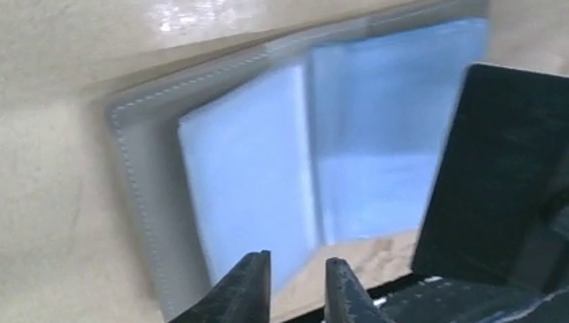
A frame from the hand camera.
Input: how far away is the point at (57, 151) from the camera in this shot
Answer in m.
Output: 0.191
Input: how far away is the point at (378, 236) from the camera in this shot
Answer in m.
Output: 0.284
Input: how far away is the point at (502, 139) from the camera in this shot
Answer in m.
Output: 0.165
